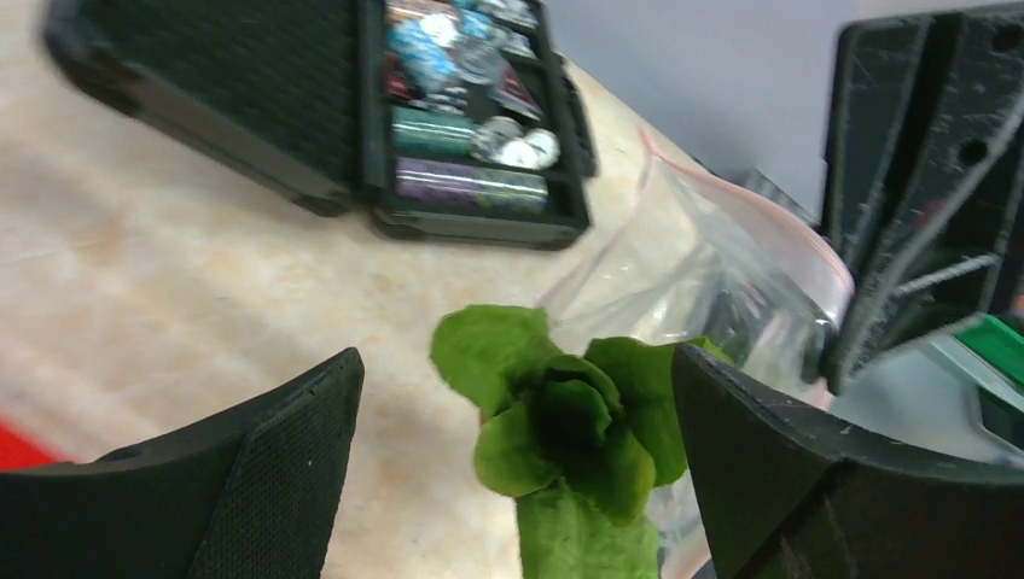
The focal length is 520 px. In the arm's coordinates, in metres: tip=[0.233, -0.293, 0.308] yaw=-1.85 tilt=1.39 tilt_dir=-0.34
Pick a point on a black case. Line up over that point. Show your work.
Black case: pixel (250, 75)
Spot straight below the gripper: (508, 368)
Error right in the image ≈ -0.144 m
Error up in the image ≈ 0.260 m
Image right, in the arm's axes = (cos(yaw), sin(yaw)) = (cos(-1.85), sin(-1.85)) = (-0.276, -0.961)
Image up, in the arm's axes = (-sin(yaw), cos(yaw)) = (0.961, -0.276)
Move = error right × image right + error up × image up = -0.144 × (-0.276, -0.961) + 0.260 × (0.961, -0.276) = (0.290, 0.067) m
New position = tip + move = (0.233, -0.293) + (0.290, 0.067) = (0.523, -0.226) m
Length of the move = √(0.290² + 0.067²) = 0.298 m
Already lined up (within 0.02 m)? 0.298 ≥ 0.02, so no
